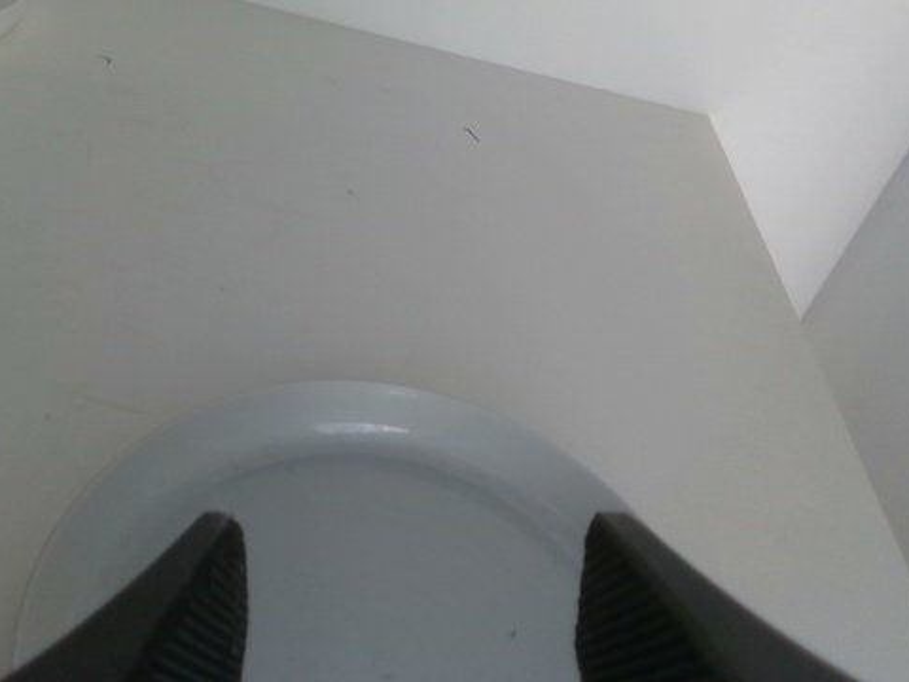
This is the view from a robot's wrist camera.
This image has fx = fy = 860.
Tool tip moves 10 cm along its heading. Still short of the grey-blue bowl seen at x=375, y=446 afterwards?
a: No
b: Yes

b

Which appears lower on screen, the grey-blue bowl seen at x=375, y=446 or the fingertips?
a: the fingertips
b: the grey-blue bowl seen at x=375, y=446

a

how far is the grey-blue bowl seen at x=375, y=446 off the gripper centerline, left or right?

0.7 cm left

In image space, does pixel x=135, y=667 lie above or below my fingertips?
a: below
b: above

a

